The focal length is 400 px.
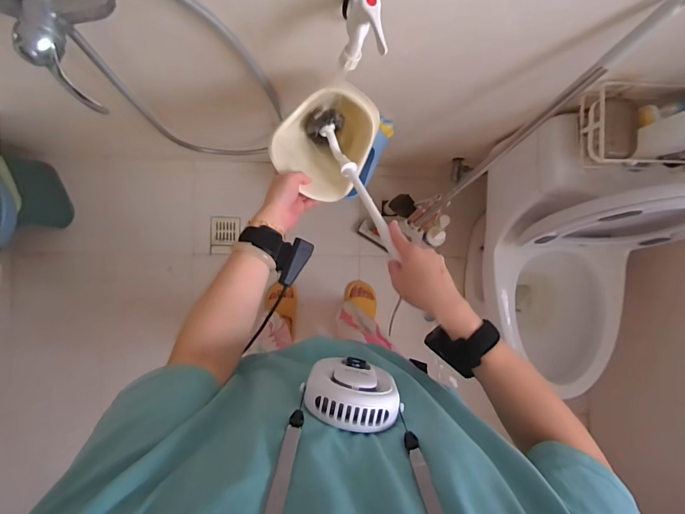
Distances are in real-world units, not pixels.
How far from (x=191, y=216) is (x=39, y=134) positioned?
46.4cm

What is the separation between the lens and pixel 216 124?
100.3 centimetres

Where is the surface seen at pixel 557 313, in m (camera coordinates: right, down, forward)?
(0.646, 0.170, 1.197)

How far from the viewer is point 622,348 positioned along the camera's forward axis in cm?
138.5

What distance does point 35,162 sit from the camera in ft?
3.899

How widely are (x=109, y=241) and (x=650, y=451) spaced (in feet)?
6.224

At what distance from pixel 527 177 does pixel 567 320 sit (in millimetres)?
493

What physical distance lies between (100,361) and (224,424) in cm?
129.5

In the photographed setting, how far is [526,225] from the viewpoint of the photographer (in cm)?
101.6

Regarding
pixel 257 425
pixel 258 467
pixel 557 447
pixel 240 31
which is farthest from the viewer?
pixel 240 31

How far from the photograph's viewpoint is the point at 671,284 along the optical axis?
1191 millimetres

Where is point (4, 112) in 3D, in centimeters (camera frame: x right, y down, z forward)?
(-84.4, -36.1, 100.9)

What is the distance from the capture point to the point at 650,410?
49.90 inches

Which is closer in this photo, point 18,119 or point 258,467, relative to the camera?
point 258,467

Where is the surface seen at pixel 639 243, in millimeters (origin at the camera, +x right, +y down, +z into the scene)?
(767, -36, 1026)

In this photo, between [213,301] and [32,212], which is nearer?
[213,301]

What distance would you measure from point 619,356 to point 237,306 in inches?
57.56

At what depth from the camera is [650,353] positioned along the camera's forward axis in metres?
1.289

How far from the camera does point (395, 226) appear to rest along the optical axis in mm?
573

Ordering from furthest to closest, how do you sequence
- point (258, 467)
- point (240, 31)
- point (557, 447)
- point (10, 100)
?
point (10, 100)
point (240, 31)
point (557, 447)
point (258, 467)

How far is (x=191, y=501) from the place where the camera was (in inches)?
9.45

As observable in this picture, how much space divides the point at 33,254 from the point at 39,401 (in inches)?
18.74

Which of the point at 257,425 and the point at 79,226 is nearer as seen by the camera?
the point at 257,425
